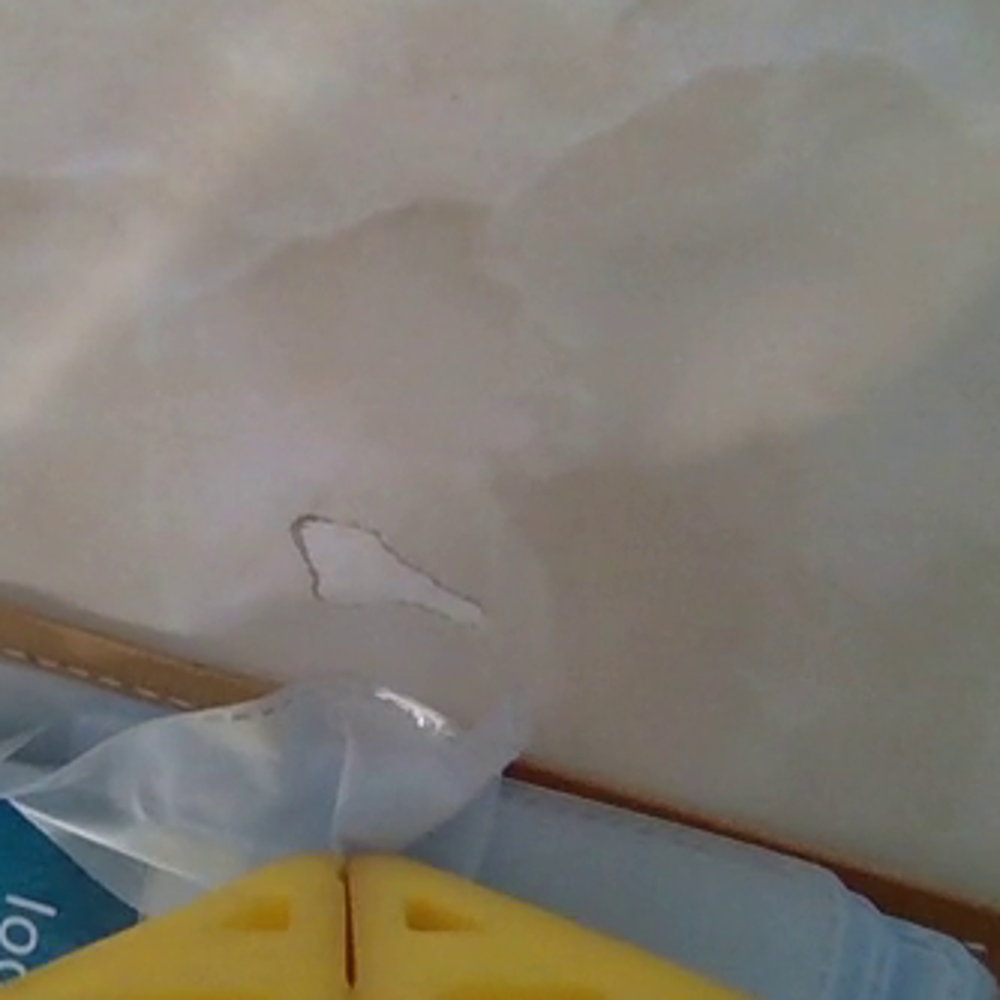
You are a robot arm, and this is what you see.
the blue credit card at (x=7, y=902) left-right relation to gripper = Left
viewer distance to the blue credit card at (x=7, y=902) = 9.3 centimetres
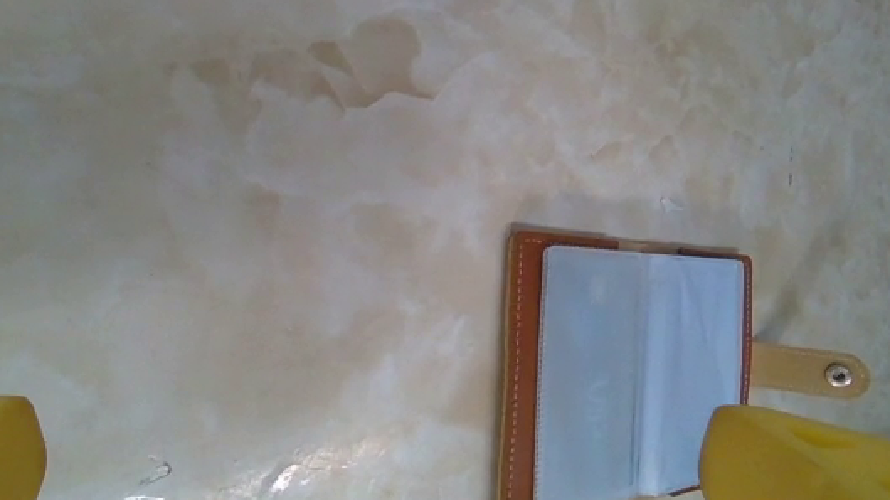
the wallet left-right relation to gripper = Right
viewer distance to the wallet = 25.5 centimetres
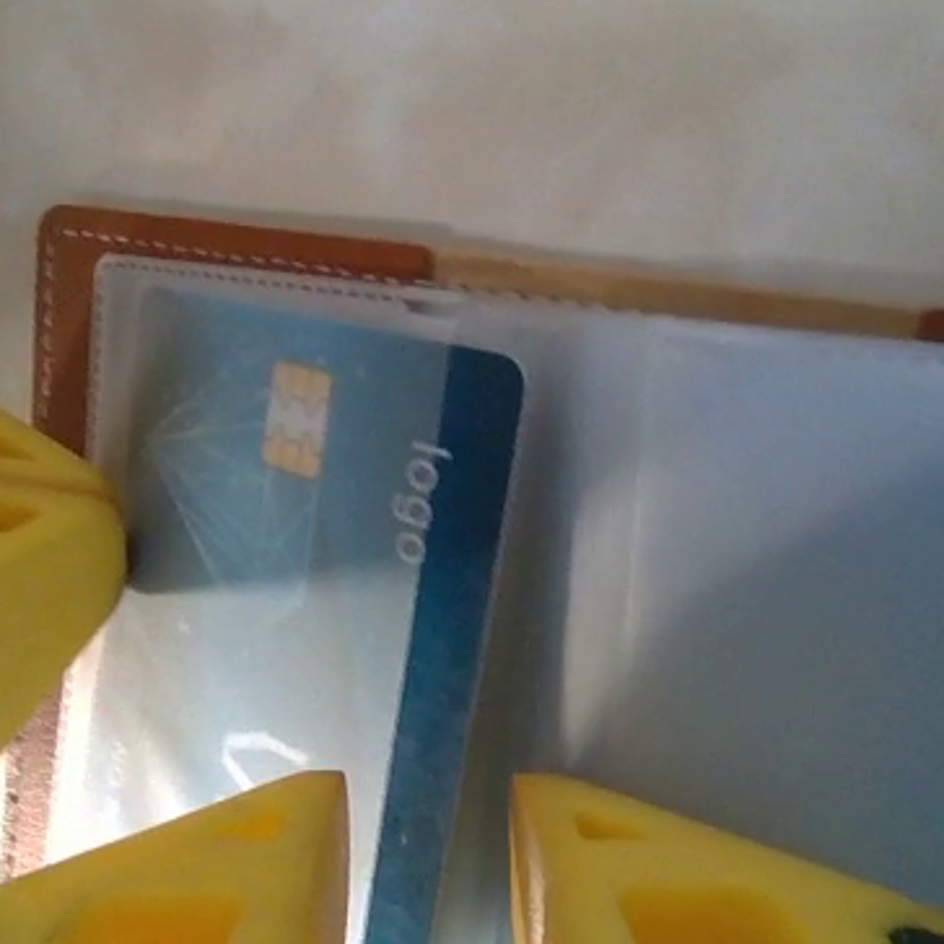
the blue credit card at (x=312, y=465) left-right relation to gripper = Left
viewer distance to the blue credit card at (x=312, y=465) = 11.0 centimetres
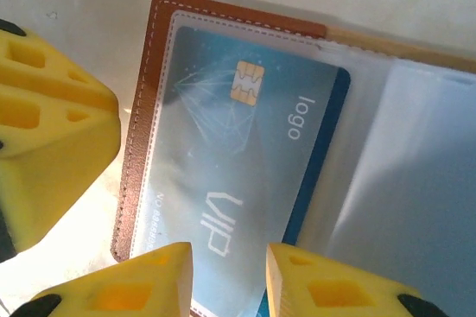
viewer distance to the blue credit card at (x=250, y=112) = 9.5 centimetres
